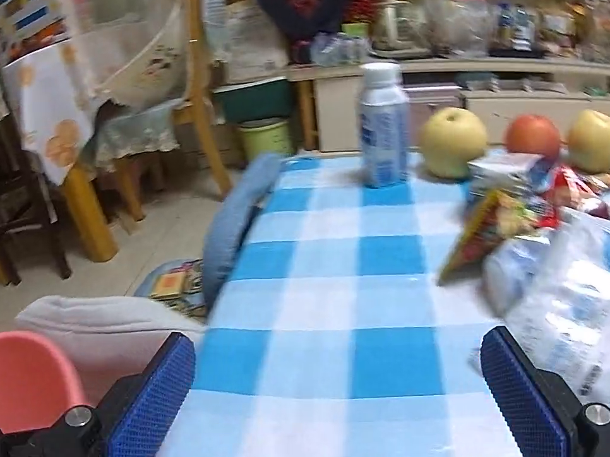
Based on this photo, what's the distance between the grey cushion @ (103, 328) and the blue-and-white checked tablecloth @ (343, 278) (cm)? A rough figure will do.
roughly 20 centimetres
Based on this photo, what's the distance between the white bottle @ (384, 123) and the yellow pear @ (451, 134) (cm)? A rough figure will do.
roughly 8 centimetres
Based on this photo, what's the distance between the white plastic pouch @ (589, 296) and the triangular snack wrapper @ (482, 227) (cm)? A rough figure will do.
roughly 9 centimetres
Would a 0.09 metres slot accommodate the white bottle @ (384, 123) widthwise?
yes
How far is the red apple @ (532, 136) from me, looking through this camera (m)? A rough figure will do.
roughly 0.40 metres
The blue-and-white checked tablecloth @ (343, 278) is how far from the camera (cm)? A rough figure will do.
roughly 30 centimetres
